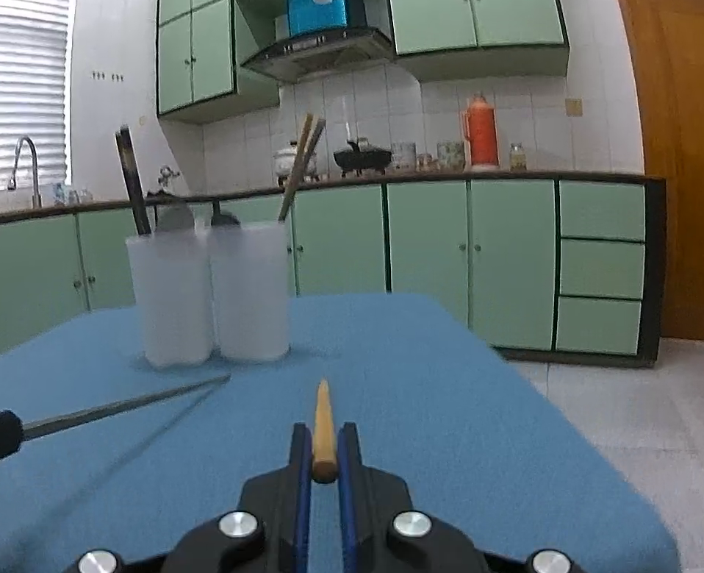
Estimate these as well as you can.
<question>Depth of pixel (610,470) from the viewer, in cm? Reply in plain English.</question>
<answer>From the lens, pixel (610,470) is about 19.6 centimetres away.</answer>
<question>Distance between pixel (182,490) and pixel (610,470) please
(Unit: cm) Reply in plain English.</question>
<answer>The straight-line distance between pixel (182,490) and pixel (610,470) is 22.2 centimetres.</answer>
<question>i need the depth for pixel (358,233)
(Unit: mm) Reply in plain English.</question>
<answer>From the viewpoint of this photo, pixel (358,233) is 1994 millimetres away.</answer>
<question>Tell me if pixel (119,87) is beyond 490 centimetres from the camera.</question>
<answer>no</answer>
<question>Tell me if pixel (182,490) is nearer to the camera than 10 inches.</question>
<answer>yes</answer>
